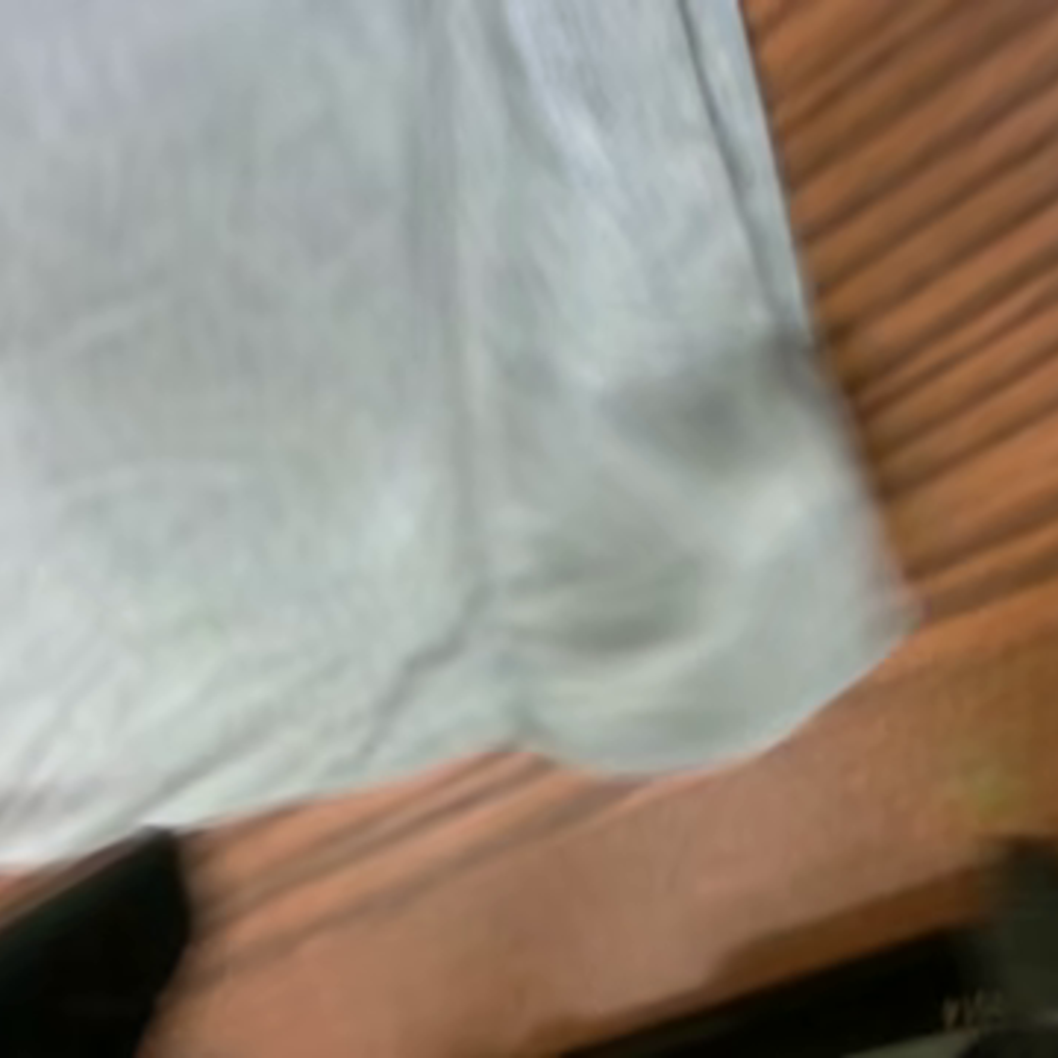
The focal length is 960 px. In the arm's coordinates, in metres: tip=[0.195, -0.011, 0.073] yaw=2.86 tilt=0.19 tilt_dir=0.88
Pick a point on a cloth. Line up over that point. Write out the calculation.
Cloth: pixel (260, 468)
Spot straight below the gripper: (633, 453)
Error right in the picture ≈ -0.068 m
Error up in the picture ≈ -0.009 m
Picture right, in the arm's axes = (cos(yaw), sin(yaw)) = (cos(2.86), sin(2.86)) = (-0.961, 0.278)
Picture up, in the arm's axes = (-sin(yaw), cos(yaw)) = (-0.278, -0.961)
Move = error right × picture right + error up × picture up = -0.068 × (-0.961, 0.278) + (-0.009) × (-0.278, -0.961) = (0.068, -0.010) m
Target = tip + move = (0.195, -0.011) + (0.068, -0.010) = (0.263, -0.021) m
Distance to move = √(0.068² + (-0.010)²) = 0.069 m
Lined up to begin with (within 0.02 m)? 0.069 ≥ 0.02, so no
